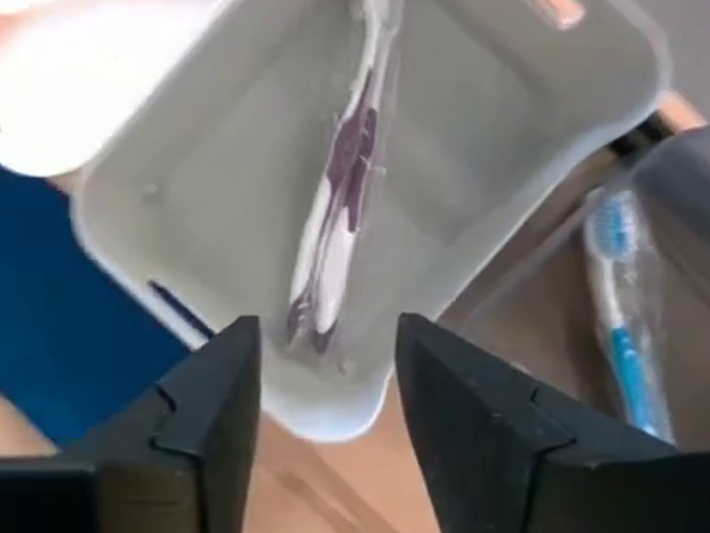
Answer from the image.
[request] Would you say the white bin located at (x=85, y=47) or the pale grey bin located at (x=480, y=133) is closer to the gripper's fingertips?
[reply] the pale grey bin
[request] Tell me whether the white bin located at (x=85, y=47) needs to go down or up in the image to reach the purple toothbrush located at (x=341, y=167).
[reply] down
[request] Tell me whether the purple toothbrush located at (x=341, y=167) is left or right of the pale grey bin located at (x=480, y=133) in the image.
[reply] left
